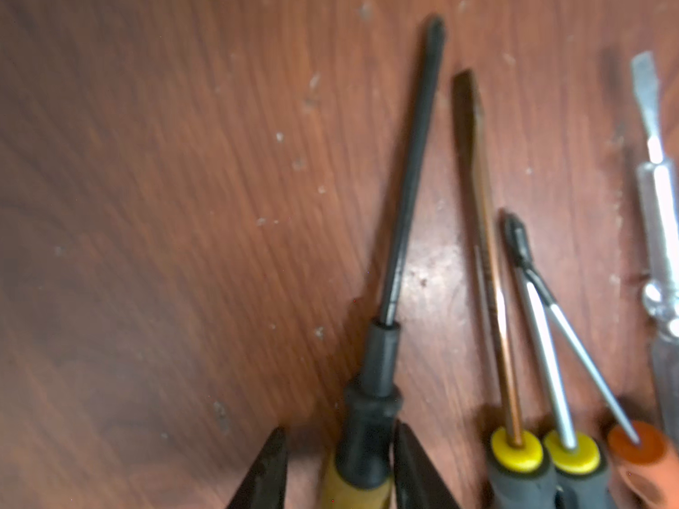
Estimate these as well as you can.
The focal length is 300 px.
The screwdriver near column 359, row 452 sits 8 centimetres from the camera.
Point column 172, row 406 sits 9 centimetres from the camera.
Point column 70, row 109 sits 6 centimetres from the camera.
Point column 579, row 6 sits 7 centimetres from the camera.
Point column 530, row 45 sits 7 centimetres from the camera.
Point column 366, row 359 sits 8 centimetres from the camera.
